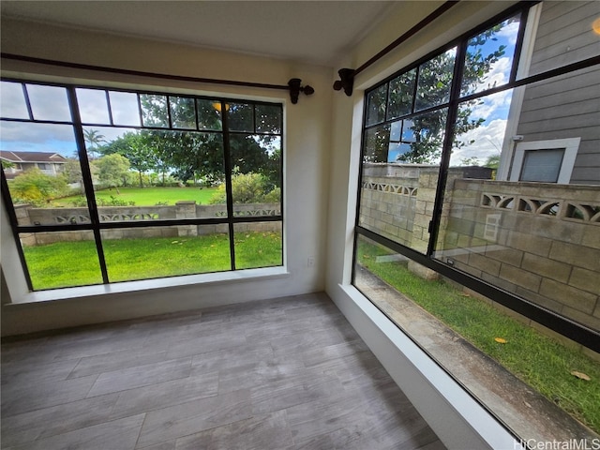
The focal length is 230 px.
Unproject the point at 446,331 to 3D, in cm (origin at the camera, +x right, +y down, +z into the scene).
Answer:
(103, 74, 158)

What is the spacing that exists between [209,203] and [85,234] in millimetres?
1164

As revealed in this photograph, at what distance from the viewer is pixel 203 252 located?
259cm

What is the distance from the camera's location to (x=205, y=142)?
230 cm

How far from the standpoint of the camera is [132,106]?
2.06m

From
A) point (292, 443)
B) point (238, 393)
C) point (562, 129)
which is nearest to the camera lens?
point (562, 129)

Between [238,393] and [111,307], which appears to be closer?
[238,393]

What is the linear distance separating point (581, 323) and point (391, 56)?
1.78 metres

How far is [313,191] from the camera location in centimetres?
254

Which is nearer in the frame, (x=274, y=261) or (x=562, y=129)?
(x=562, y=129)

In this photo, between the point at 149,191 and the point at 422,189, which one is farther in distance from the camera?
the point at 149,191

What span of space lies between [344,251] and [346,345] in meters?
0.86

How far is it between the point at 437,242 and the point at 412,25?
1.36 meters

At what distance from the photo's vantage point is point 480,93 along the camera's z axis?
1212 mm

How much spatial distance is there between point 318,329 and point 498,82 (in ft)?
7.11

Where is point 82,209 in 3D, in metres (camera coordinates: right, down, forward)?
(-2.05, -0.15, 2.13)

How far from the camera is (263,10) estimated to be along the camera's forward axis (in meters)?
1.49

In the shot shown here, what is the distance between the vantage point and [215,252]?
260 cm

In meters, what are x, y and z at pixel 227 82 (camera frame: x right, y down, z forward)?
(-0.66, -1.28, 2.04)

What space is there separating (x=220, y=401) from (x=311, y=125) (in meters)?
2.47

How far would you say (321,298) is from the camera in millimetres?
2688

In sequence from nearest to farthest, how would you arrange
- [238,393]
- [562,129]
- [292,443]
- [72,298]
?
[562,129], [292,443], [238,393], [72,298]

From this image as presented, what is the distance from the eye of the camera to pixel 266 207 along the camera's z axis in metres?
2.59
